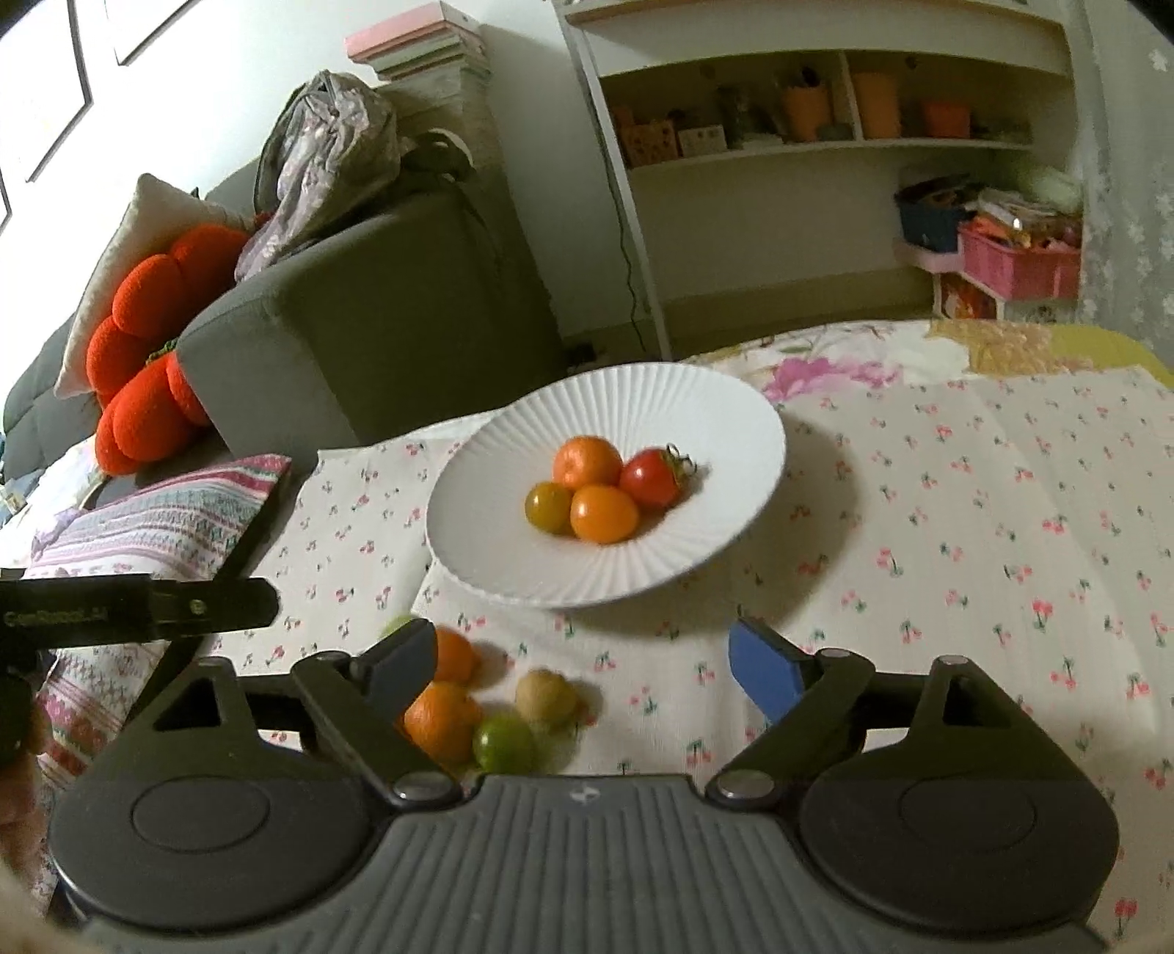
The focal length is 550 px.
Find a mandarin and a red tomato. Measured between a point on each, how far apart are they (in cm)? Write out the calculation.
Mandarin: pixel (588, 463), depth ≈ 31.3 cm
Red tomato: pixel (651, 478), depth ≈ 29.7 cm
Difference in the image plane ≈ 3.6 cm
Depth difference = 31.3 − 29.7 = 1.6 cm
Distance = √(difference in the image plane² + depth difference²) = √(3.6² + 1.6²) = 3.9 cm
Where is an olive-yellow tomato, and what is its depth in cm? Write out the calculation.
Pixel: (549, 508)
Opposite edges: (547, 533), (549, 481)
Apparent size = √((549 − 547)² + (533 − 481)²) = 52 px
Real size ≈ 2.9 cm
Distance = focal length × real size / apparent size = 550 × 2.9 / 52 = 30.7 cm
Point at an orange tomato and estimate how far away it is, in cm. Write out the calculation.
Pixel: (604, 514)
Opposite edges: (569, 513), (641, 517)
Apparent size = √((641 − 569)² + (517 − 513)²) = 72 px
Real size ≈ 3.9 cm
Distance = focal length × real size / apparent size = 550 × 3.9 / 72 = 29.8 cm
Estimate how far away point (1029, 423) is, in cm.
28.3
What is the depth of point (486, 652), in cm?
27.7
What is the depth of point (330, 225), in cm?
56.4
